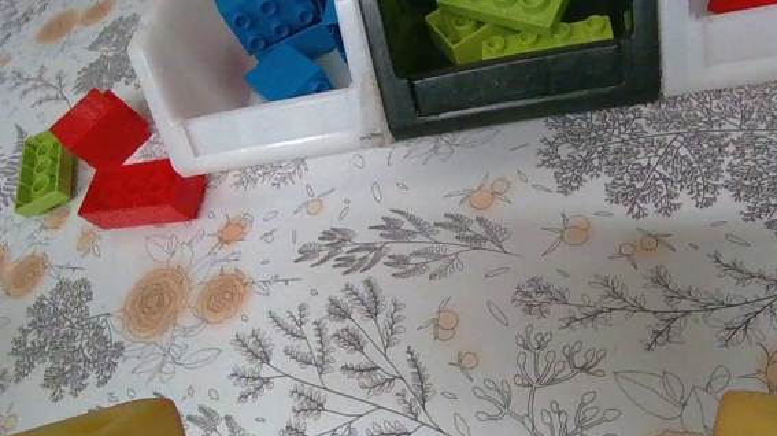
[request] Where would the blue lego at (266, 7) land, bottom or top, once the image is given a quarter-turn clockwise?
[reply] top
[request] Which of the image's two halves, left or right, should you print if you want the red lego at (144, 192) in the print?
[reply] left
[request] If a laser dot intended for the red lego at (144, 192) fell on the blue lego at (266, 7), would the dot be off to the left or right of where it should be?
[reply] right
